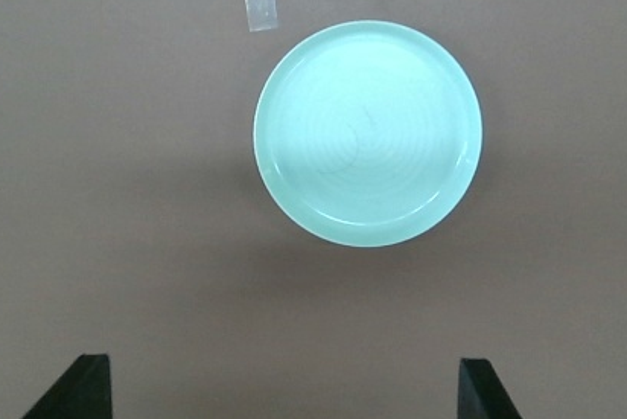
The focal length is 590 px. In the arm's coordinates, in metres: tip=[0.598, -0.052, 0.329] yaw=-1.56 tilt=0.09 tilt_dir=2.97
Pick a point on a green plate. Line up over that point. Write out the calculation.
Green plate: pixel (366, 134)
Where the gripper would land: (318, 154)
Offset right in the picture ≈ 0.039 m
Offset up in the picture ≈ 0.016 m
Picture right, in the arm's axes = (cos(yaw), sin(yaw)) = (cos(-1.56), sin(-1.56)) = (0.011, -1.000)
Picture up, in the arm's axes = (-sin(yaw), cos(yaw)) = (1.000, 0.011)
Move = offset right * picture right + offset up * picture up = 0.039 * (0.011, -1.000) + 0.016 * (1.000, 0.011) = (0.016, -0.039) m
Target = tip + move = (0.598, -0.052) + (0.016, -0.039) = (0.614, -0.091) m
Distance to move = sqrt(0.016^2 + (-0.039)^2) = 0.042 m
Already lined up (within 0.02 m)? 0.042 >= 0.02, so no
